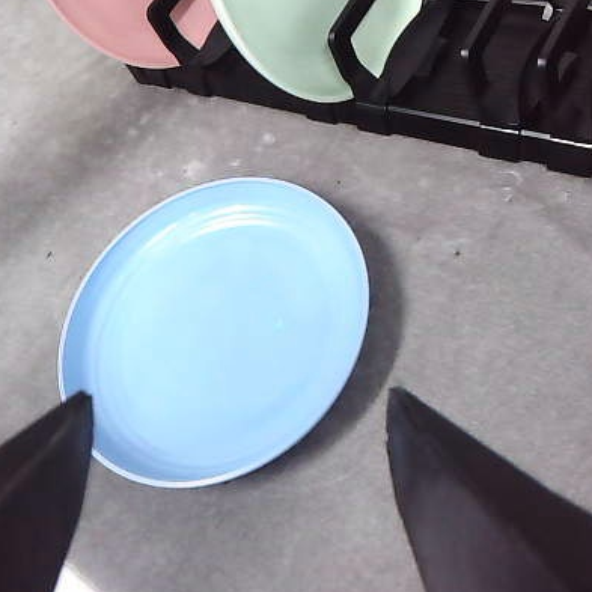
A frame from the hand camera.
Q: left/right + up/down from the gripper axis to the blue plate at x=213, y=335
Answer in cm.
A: left 1.5 cm, down 12.6 cm
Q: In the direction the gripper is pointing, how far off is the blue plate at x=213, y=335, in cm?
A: about 26.1 cm
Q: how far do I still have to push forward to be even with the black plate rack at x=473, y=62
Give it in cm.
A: about 27.4 cm
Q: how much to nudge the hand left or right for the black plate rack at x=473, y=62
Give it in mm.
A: right 127 mm
